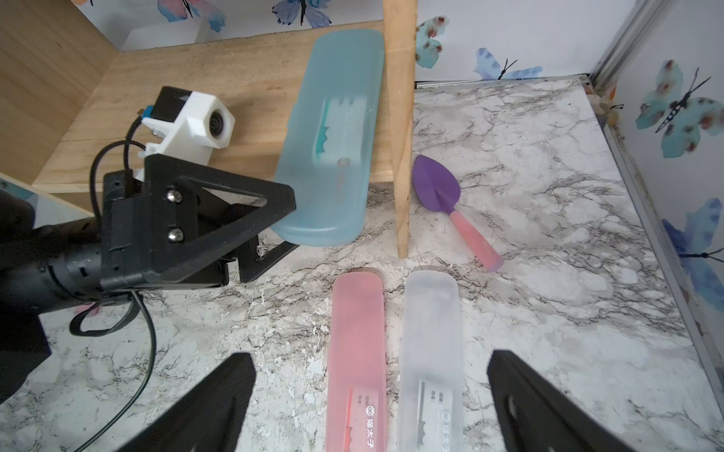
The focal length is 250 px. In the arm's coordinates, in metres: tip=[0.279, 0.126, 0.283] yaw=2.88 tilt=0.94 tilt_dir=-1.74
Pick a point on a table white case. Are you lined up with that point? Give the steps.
Table white case: pixel (431, 332)
Where the gripper would land, going straight down: (390, 366)
Error right in the image ≈ 0.057 m
Error up in the image ≈ 0.037 m
Image right, in the arm's axes = (cos(yaw), sin(yaw)) = (cos(2.88), sin(2.88)) = (-0.966, 0.259)
Image up, in the arm's axes = (-sin(yaw), cos(yaw)) = (-0.259, -0.966)
Move = error right × image right + error up × image up = 0.057 × (-0.966, 0.259) + 0.037 × (-0.259, -0.966) = (-0.065, -0.021) m
New position = tip + move = (0.279, 0.126) + (-0.065, -0.021) = (0.214, 0.105) m
Length of the move = √((-0.065)² + (-0.021)²) = 0.068 m
Lined up (within 0.02 m)? 0.068 ≥ 0.02, so no
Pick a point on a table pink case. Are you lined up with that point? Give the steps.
Table pink case: pixel (356, 332)
Where the gripper would land, going straight down: (390, 366)
Error right in the image ≈ -0.043 m
Error up in the image ≈ 0.037 m
Image right, in the arm's axes = (cos(yaw), sin(yaw)) = (cos(2.88), sin(2.88)) = (-0.966, 0.259)
Image up, in the arm's axes = (-sin(yaw), cos(yaw)) = (-0.259, -0.966)
Move = error right × image right + error up × image up = -0.043 × (-0.966, 0.259) + 0.037 × (-0.259, -0.966) = (0.032, -0.047) m
New position = tip + move = (0.279, 0.126) + (0.032, -0.047) = (0.311, 0.079) m
Length of the move = √(0.032² + (-0.047)²) = 0.057 m
Lined up (within 0.02 m)? 0.057 ≥ 0.02, so no
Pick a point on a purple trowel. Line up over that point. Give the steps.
Purple trowel: pixel (439, 187)
Where the gripper would land, going straight down: (390, 366)
Error right in the image ≈ 0.095 m
Error up in the image ≈ 0.254 m
Image right, in the arm's axes = (cos(yaw), sin(yaw)) = (cos(2.88), sin(2.88)) = (-0.966, 0.259)
Image up, in the arm's axes = (-sin(yaw), cos(yaw)) = (-0.259, -0.966)
Move = error right × image right + error up × image up = 0.095 × (-0.966, 0.259) + 0.254 × (-0.259, -0.966) = (-0.158, -0.221) m
New position = tip + move = (0.279, 0.126) + (-0.158, -0.221) = (0.121, -0.095) m
Length of the move = √((-0.158)² + (-0.221)²) = 0.272 m
Lined up before the move (within 0.02 m)? 0.272 ≥ 0.02, so no
